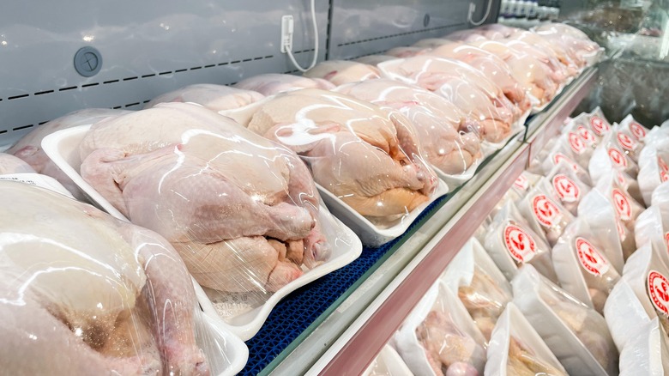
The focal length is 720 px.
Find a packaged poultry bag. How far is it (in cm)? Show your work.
Pixel: (213, 198)
Endpoints: (97, 124), (321, 263)
Size in pixels = √((321 - 97)² + (263 - 124)²) = 264 px
Actual size ≈ 19.7 cm
Distance = focal length · actual size / size in pixels = 720 · 19.7 / 264 = 53.7 cm
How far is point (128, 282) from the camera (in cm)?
44.9
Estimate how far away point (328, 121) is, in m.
0.679
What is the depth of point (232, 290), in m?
0.533
